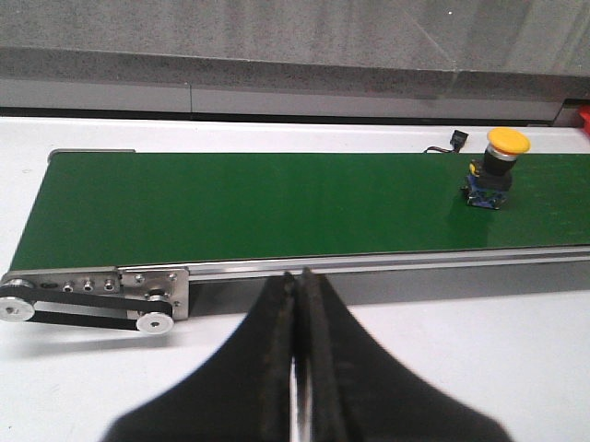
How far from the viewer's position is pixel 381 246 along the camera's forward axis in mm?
397

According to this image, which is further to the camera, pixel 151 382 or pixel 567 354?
pixel 567 354

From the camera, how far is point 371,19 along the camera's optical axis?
0.770 metres

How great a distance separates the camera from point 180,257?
36.0cm

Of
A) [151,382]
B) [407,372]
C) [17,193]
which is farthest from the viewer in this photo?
[17,193]

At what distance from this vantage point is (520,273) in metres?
0.491

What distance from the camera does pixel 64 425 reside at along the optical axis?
320 mm

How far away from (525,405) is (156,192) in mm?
365

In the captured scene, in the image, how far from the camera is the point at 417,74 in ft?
2.101

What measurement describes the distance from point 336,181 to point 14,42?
1.376 feet

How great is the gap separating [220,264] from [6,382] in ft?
0.582

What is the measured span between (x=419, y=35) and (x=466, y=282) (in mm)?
444

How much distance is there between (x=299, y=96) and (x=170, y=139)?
191 mm

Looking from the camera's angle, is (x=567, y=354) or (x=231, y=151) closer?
(x=567, y=354)

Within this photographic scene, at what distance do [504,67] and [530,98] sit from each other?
6.9cm

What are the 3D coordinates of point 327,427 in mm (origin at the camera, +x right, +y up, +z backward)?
(5, -32, -65)

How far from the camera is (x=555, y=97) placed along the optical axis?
0.706 metres

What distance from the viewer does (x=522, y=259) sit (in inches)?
16.77

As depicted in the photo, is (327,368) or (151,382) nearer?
(327,368)

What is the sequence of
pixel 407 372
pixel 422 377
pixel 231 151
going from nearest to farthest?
pixel 407 372 → pixel 422 377 → pixel 231 151

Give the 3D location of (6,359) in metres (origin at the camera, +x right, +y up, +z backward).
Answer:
(-0.223, -0.123, -0.351)

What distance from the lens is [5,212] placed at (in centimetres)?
46.7

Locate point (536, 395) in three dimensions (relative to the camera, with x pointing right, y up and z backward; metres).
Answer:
(0.202, -0.164, -0.383)
